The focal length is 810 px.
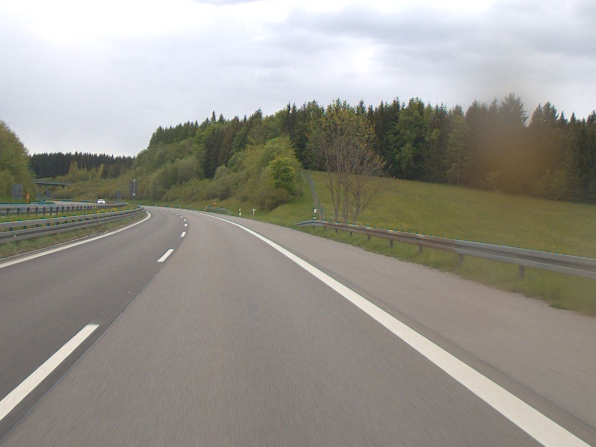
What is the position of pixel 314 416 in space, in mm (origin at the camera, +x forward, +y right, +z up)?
(5892, 118, -1329)

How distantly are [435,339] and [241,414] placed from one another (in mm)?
4088

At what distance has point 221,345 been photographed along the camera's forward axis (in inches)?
349

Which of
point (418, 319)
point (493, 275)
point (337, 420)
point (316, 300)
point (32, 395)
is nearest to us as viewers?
point (337, 420)

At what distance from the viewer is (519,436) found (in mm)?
5620

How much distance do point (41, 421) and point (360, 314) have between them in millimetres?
6542

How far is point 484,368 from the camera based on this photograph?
308 inches

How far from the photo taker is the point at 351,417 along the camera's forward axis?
5902 millimetres

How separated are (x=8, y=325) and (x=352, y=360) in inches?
184

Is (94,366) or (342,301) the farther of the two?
(342,301)

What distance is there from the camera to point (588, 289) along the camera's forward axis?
44.5 ft

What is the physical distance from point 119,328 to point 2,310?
2.59 meters

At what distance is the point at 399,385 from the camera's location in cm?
703

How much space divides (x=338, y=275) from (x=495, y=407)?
453 inches

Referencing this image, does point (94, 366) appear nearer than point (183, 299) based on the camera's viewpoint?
Yes

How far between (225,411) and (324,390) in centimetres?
119

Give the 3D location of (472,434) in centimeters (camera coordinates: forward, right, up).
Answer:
(564, 119, -137)

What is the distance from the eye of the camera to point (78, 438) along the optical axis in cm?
531

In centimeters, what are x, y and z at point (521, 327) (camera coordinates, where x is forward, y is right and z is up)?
(1053, 283, -127)

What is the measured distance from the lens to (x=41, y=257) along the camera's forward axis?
23.5 metres

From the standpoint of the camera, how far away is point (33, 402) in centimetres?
619

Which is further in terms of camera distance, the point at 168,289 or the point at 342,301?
the point at 168,289

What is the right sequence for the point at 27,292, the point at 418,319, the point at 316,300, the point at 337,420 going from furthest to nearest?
the point at 27,292 → the point at 316,300 → the point at 418,319 → the point at 337,420
